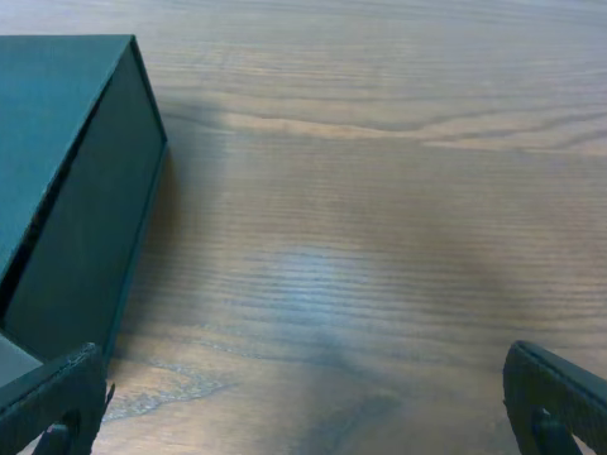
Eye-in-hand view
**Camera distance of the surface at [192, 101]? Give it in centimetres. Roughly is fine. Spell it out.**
thirty-three centimetres

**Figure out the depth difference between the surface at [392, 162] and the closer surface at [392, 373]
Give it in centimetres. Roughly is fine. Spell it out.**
nine centimetres

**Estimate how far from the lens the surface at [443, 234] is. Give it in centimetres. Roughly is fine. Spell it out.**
twenty-five centimetres

